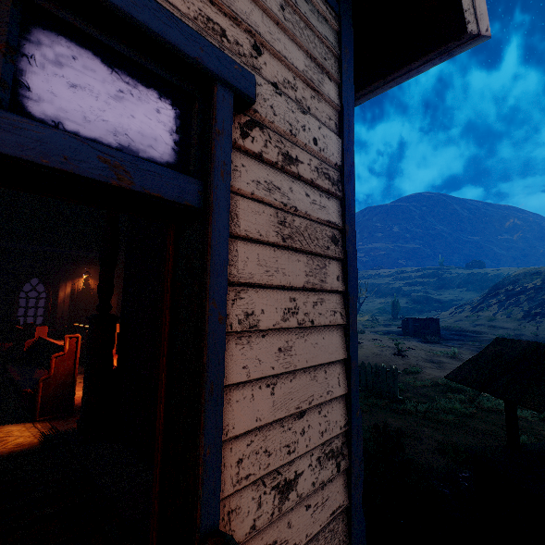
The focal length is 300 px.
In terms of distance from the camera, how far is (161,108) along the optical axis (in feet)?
12.5

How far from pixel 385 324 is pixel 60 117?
133 ft

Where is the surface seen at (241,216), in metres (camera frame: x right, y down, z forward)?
(-0.14, -0.26, 1.37)

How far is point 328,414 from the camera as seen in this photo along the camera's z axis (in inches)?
68.4

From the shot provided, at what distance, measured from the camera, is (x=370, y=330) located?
1276 inches

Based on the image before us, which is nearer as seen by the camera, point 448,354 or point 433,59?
point 433,59

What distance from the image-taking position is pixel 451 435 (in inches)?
254

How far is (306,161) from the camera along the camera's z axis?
1764mm

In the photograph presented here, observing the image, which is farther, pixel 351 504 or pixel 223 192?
pixel 351 504

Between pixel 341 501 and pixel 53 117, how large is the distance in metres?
5.14

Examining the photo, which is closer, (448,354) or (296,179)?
(296,179)

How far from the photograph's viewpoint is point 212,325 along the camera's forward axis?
108cm

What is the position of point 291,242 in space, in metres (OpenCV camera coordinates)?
(0.11, -0.16, 1.60)

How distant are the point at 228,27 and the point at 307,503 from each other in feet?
7.93

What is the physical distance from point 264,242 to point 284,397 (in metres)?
0.77

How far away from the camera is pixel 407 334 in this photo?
91.0 ft

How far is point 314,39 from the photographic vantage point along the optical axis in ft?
6.32

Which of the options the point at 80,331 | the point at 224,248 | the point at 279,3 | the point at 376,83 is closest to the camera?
the point at 224,248

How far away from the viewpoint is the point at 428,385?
10534 mm

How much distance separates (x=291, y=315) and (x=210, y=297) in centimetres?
59

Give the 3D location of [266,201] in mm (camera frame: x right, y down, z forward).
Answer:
(-32, -361, 1490)

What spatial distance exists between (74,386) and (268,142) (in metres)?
5.54

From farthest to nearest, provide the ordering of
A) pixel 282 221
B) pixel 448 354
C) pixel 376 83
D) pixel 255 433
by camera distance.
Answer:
pixel 448 354, pixel 376 83, pixel 282 221, pixel 255 433
